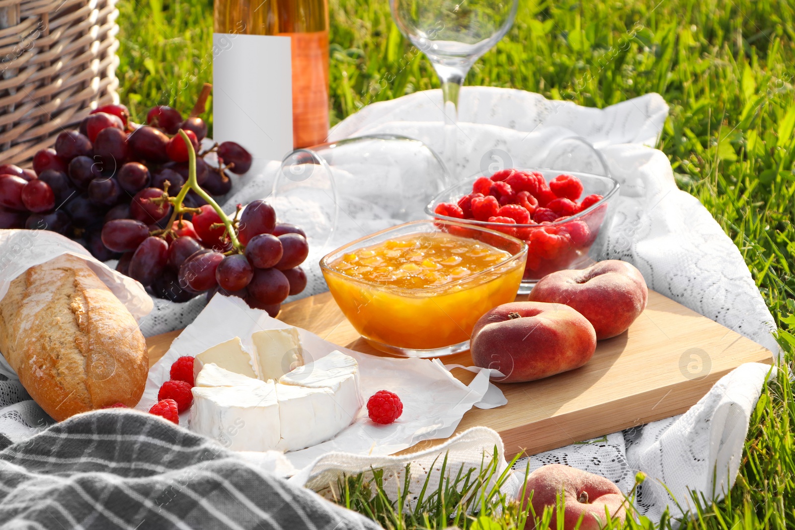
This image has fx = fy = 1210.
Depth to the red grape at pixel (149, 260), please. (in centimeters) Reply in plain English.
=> Its depth is about 79.3 centimeters.
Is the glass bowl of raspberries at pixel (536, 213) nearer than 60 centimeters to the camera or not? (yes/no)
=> No.
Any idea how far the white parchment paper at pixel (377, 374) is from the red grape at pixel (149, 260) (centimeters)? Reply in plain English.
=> Estimated: 17.8 centimeters.
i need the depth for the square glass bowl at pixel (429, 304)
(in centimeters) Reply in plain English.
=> The camera is 72.9 centimeters from the square glass bowl at pixel (429, 304).
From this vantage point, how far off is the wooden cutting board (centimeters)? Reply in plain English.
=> The depth is 70.4 centimeters.
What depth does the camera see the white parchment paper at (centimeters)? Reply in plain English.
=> It's 72.9 centimeters away.
